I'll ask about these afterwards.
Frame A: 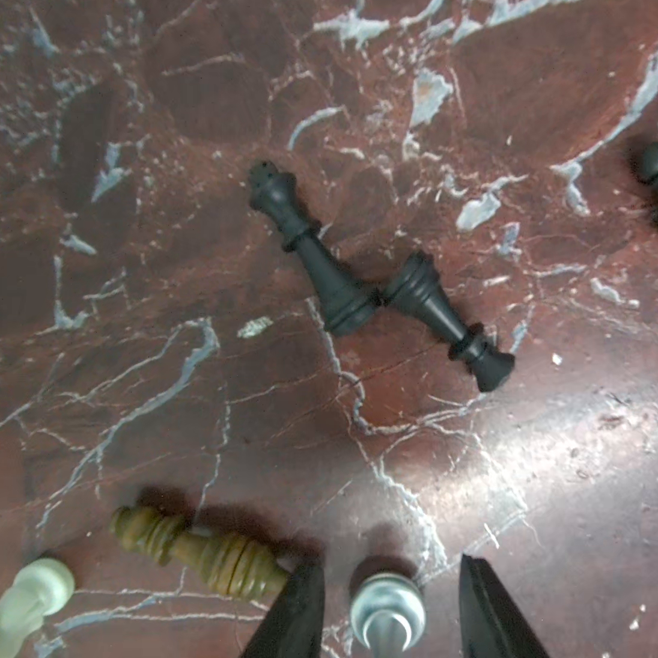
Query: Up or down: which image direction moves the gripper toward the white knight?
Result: Down.
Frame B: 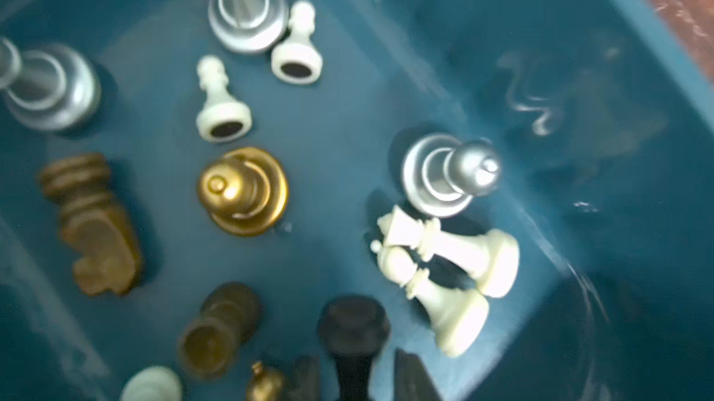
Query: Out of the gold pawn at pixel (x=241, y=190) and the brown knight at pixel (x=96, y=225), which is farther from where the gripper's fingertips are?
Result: The brown knight.
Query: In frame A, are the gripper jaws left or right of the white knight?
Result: Right.
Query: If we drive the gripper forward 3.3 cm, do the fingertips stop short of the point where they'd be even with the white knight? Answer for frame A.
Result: No.
